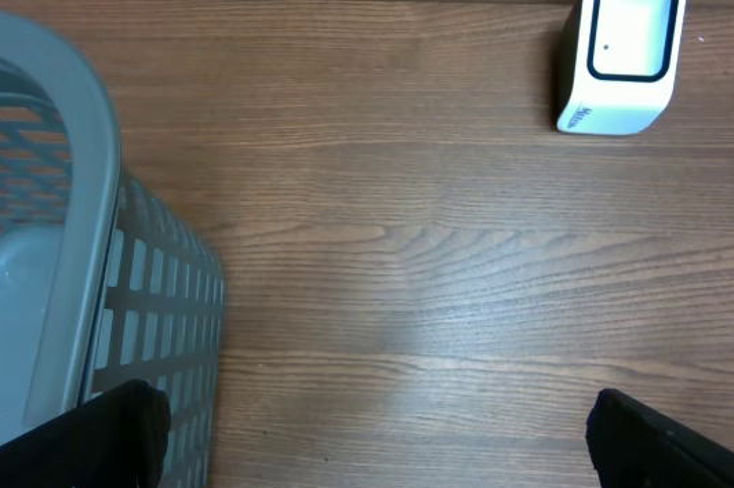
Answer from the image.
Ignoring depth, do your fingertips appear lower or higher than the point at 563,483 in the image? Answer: In the image, the fingertips appear higher than the point at 563,483.
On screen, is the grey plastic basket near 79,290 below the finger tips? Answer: No.
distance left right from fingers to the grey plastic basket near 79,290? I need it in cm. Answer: 10.0 centimetres to the left, roughly.
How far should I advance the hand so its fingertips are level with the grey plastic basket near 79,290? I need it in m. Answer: 0.059 metres more.
